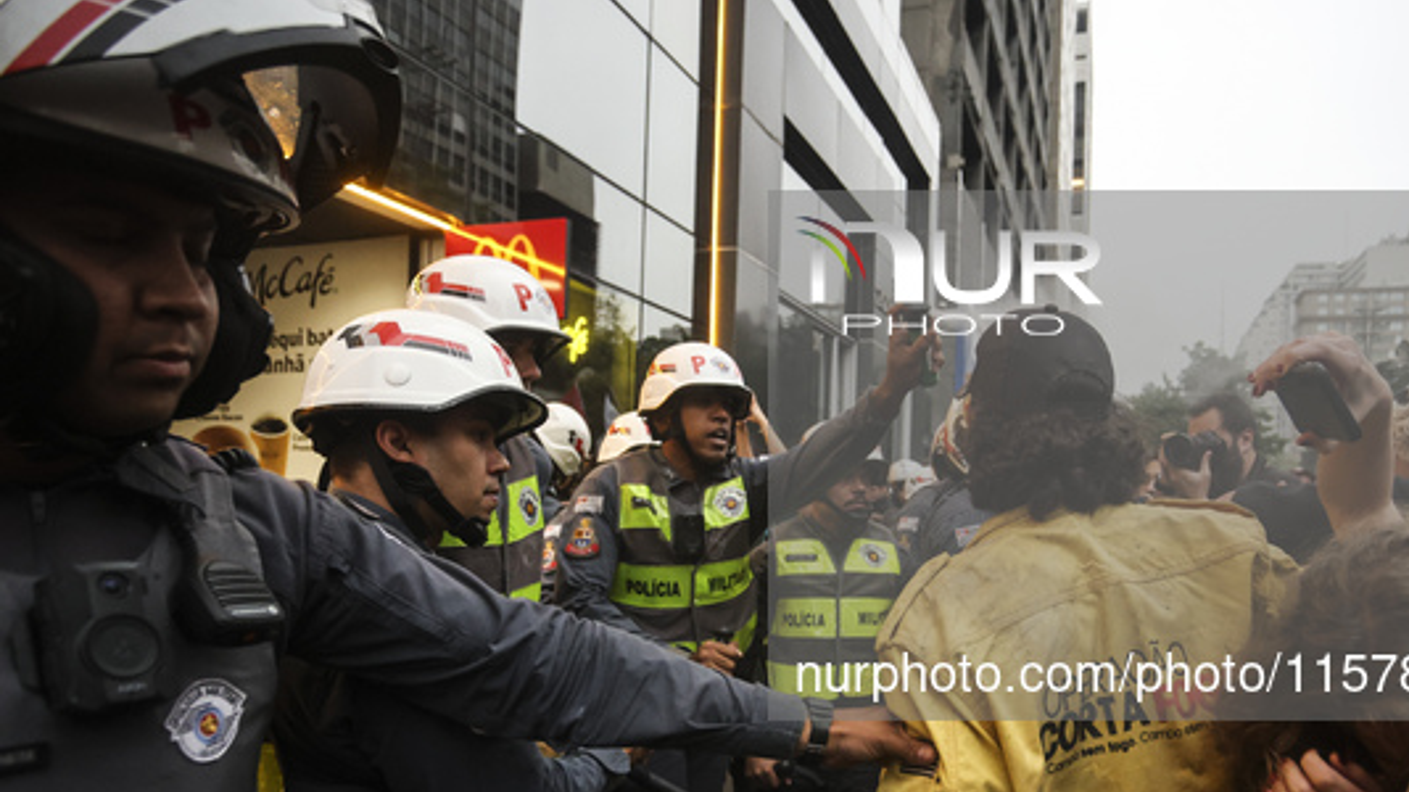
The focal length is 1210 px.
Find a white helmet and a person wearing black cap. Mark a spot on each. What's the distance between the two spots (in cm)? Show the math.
White helmet: pixel (410, 373), depth ≈ 163.0 cm
Person wearing black cap: pixel (1030, 714), depth ≈ 130.4 cm
Difference across the image ≈ 85.7 cm
Depth difference = 163.0 - 130.4 = 32.6 cm
Distance = sqrt(difference across the image^2 + depth difference^2) = sqrt(85.7^2 + 32.6^2) = 91.7 cm
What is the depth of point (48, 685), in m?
0.920
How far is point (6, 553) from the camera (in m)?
0.942
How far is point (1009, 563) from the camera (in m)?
1.327
